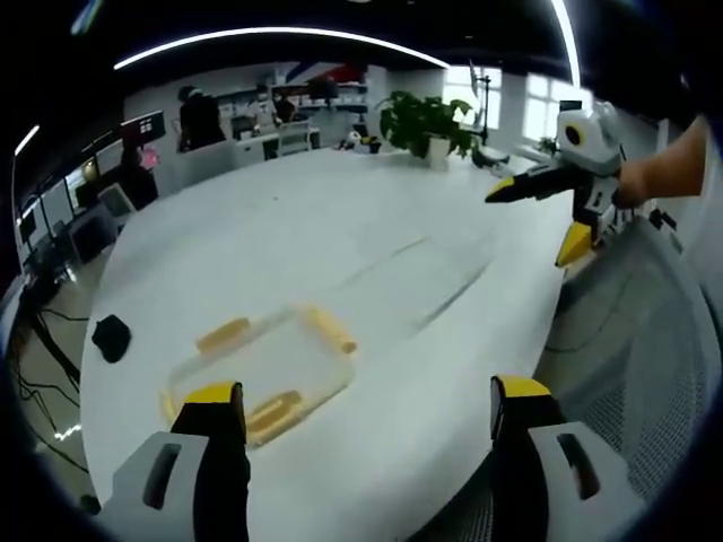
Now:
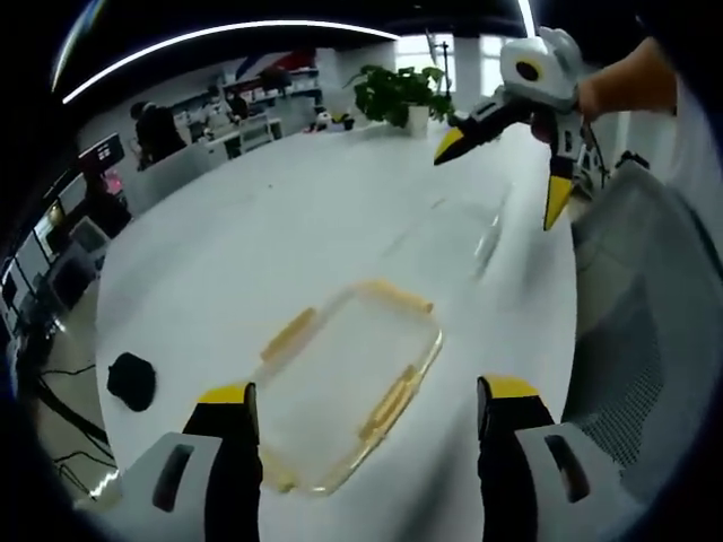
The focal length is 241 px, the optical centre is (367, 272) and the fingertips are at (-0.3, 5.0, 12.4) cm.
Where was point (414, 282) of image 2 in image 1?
[352, 318]
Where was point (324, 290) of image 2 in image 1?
[273, 304]
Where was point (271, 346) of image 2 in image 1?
[206, 339]
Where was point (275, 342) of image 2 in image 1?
[209, 337]
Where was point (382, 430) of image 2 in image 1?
[257, 437]
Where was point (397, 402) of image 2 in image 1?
[272, 418]
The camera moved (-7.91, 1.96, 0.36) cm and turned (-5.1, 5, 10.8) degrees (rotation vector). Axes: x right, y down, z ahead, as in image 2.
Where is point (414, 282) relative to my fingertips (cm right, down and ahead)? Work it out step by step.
Same point in image 1: (352, 318)
Lens distortion: small
With the camera's turn undone = (352, 318) rotated by (5.1, -5, -10.8) degrees = (338, 300)
Disparity in x = 338 - 414 = -76 px
Pixels from centre = 338 - 367 = -29 px
Depth = (focal length × move right - pixels from centre × move ahead) / disparity = (241 × (-7.91) - (-29) × 0.36) / (-76) = (-1906.31 - (-10.44)) / (-76) = -1895.87 / (-76) = 24.9 cm
Right of the camera = (x - centre x) × depth / focal length = (414 - 367) × 24.9 / 241 = 4.9 cm
Down from the camera = (y - centre y) × depth / focal length = (282 - 272) × 24.9 / 241 = 1.0 cm
Offset = (right, down, depth) - fingertips = (4.9, 1.0, 24.9) - (-0.3, 5.0, 12.4) = (5.2, -4.0, 12.5) cm
Between the fingers? no
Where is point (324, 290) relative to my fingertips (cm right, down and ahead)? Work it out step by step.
Same point in image 1: (273, 304)
Lens distortion: too large to triangulate
Estimated depth ≈ 24.6 cm
Right of the camera = (x - centre x) × depth / focal length = (324 - 367) × 24.6 / 241 = -4.4 cm
Down from the camera = (y - centre y) × depth / focal length = (290 - 272) × 24.6 / 241 = 1.8 cm
Offset = (right, down, depth) - fingertips = (-4.4, 1.8, 24.6) - (-0.3, 5.0, 12.4) = (-4.1, -3.2, 12.2) cm
Between the fingers? no
